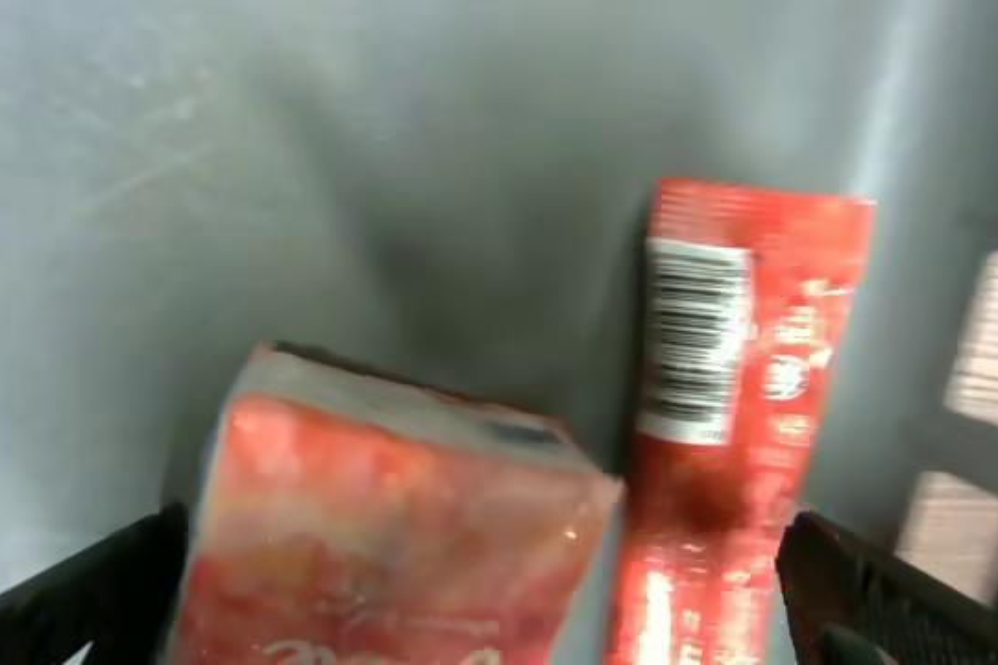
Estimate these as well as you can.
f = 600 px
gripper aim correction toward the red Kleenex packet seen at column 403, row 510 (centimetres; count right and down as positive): (-0.9, -2.0)
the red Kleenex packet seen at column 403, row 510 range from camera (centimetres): 7.4
